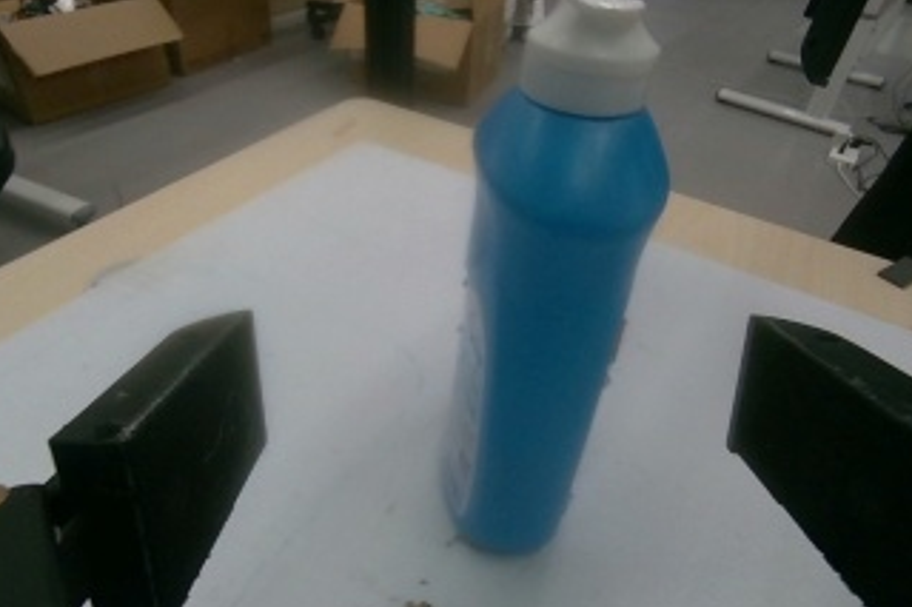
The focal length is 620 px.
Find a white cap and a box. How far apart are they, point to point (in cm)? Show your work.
White cap: pixel (594, 49), depth ≈ 14.2 cm
Box: pixel (55, 64), depth ≈ 187.5 cm
Offset across the image ≈ 141.3 cm
Depth offset = 187.5 − 14.2 = 173.3 cm
Straight-line distance = √(offset across the image² + depth offset²) = √(141.3² + 173.3²) = 223.6 cm
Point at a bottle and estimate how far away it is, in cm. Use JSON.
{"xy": [568, 149], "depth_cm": 15.0}
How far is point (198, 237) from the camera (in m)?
0.409
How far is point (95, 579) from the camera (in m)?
0.070
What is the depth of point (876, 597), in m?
0.074
